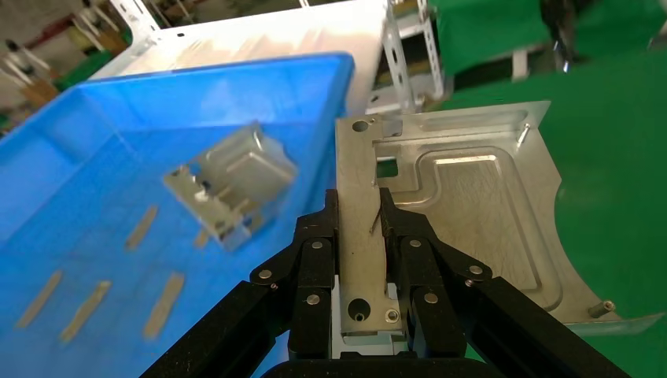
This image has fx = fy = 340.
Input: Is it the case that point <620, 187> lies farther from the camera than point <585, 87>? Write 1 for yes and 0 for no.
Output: 0
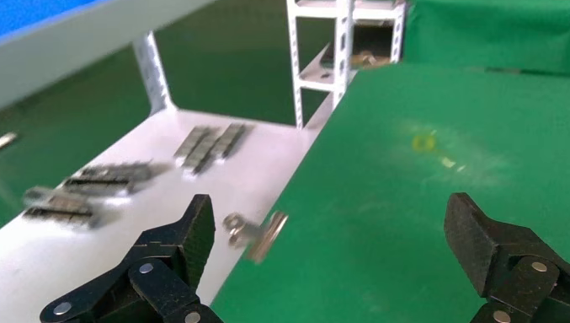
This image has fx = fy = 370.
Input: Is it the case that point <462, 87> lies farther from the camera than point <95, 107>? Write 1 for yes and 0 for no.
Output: 0
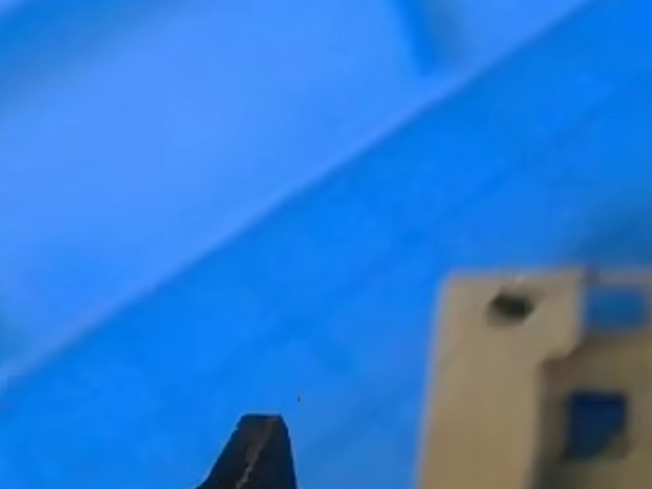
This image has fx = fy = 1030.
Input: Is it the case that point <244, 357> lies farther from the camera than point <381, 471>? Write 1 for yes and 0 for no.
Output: 1
